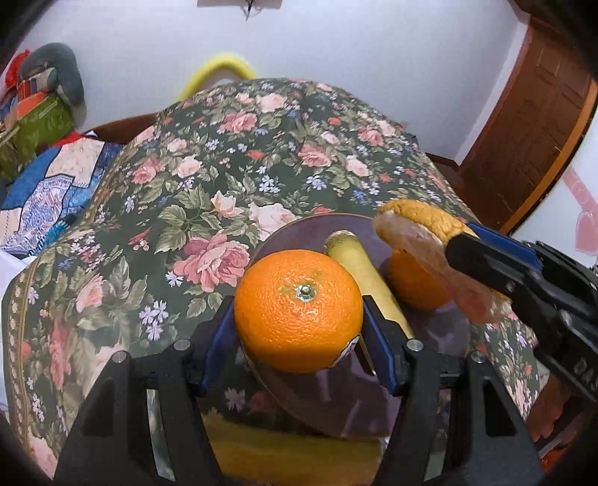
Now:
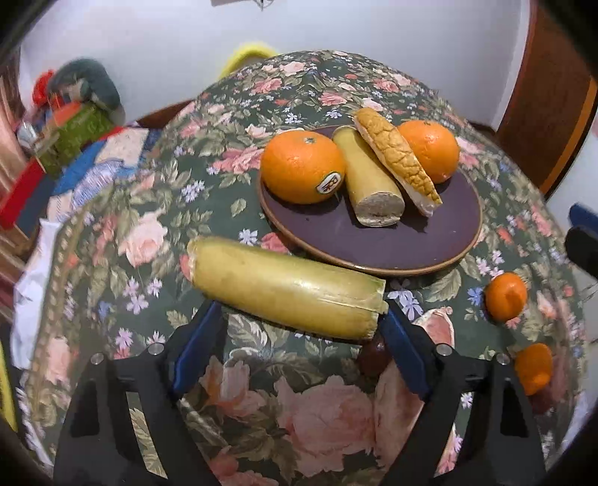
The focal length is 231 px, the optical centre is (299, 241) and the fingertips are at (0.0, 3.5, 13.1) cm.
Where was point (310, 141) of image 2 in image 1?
[313, 290]
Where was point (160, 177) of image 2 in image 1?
[109, 288]
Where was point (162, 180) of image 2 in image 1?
[111, 292]
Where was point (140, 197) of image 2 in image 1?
[89, 319]
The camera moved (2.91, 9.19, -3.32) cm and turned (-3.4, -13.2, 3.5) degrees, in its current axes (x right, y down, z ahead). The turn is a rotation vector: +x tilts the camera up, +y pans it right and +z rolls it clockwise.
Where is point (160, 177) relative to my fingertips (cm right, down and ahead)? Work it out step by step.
In image 1: (109, 288)
Lens distortion: too large to triangulate
Depth by eye ≈ 18.1 cm
Right of the camera ≈ -13.0 cm
Down from the camera ≈ -6.0 cm
From the fingertips = (right, down, depth) - fingertips = (-13.0, -6.0, 18.1) - (0.0, 3.5, 13.1) = (-13.0, -9.5, 5.0) cm
Would the fingertips close on that exact spot? no
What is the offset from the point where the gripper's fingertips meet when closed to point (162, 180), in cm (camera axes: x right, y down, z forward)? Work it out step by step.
In image 1: (111, 292)
Lens distortion: too large to triangulate
Depth by eye ≈ 18.0 cm
Right of the camera ≈ -12.8 cm
Down from the camera ≈ -5.7 cm
From the fingertips = (right, down, depth) - fingertips = (-12.8, -5.7, 18.0) - (0.0, 3.5, 13.1) = (-12.8, -9.2, 4.9) cm
Would the fingertips close on that exact spot? no
